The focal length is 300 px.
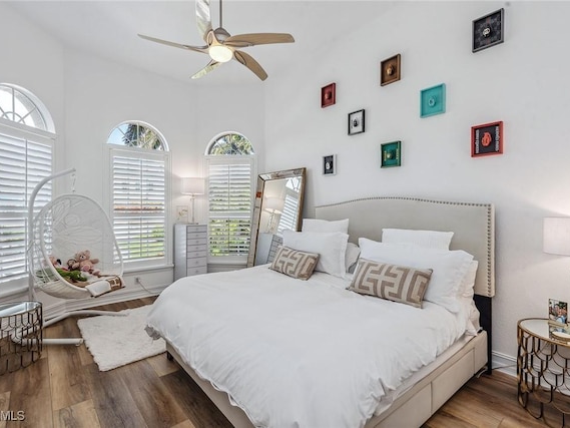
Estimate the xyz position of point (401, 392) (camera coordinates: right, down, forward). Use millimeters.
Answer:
(589, 907, 1555)

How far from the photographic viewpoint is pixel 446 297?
205 cm

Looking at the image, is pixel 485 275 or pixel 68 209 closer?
pixel 485 275

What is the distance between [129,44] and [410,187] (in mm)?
3649

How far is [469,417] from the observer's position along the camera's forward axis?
1857 mm

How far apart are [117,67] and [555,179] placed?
194 inches

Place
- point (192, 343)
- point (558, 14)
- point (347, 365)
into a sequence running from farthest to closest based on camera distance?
point (558, 14) → point (192, 343) → point (347, 365)

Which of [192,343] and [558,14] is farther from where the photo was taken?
[558,14]

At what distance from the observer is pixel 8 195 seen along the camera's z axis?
293 centimetres

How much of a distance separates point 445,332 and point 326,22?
3142mm

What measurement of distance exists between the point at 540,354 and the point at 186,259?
382cm

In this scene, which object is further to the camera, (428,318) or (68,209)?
(68,209)

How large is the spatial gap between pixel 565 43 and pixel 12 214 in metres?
4.86

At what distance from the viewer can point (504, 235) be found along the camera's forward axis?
7.78 feet

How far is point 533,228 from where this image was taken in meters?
2.23

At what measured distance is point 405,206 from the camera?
2821 mm

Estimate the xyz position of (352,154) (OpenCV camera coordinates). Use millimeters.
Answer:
(756, -669, 3444)

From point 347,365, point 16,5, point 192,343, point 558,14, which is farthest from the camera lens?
point 16,5

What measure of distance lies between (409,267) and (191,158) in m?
3.70

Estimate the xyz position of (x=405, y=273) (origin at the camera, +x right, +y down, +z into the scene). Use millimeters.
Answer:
(827, 408, 2111)

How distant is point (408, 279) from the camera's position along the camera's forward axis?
6.80 ft

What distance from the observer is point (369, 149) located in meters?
3.28

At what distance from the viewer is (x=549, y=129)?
2.16m
